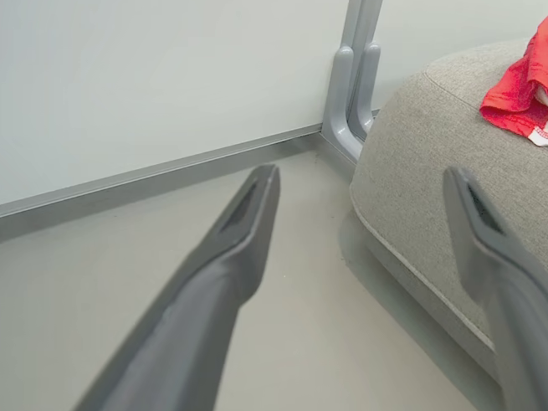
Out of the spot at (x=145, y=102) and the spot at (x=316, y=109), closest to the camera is the spot at (x=145, y=102).
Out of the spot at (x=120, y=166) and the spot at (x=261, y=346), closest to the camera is the spot at (x=261, y=346).
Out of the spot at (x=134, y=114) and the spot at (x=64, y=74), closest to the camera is the spot at (x=64, y=74).
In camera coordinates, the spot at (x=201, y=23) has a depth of 53.4 cm.
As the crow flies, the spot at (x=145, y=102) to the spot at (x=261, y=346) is 35.2 cm.
